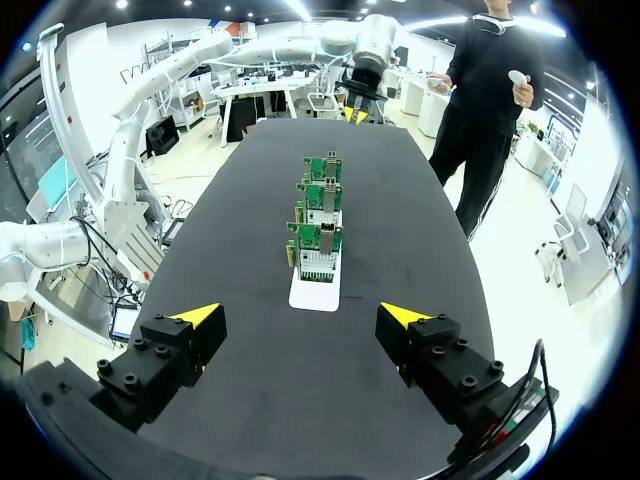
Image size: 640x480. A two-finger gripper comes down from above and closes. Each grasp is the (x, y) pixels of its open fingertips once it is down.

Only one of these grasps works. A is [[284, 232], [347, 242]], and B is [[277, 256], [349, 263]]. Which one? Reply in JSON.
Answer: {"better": "A", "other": "misses"}

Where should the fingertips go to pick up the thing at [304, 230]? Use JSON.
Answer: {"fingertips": [[281, 236], [349, 242]]}

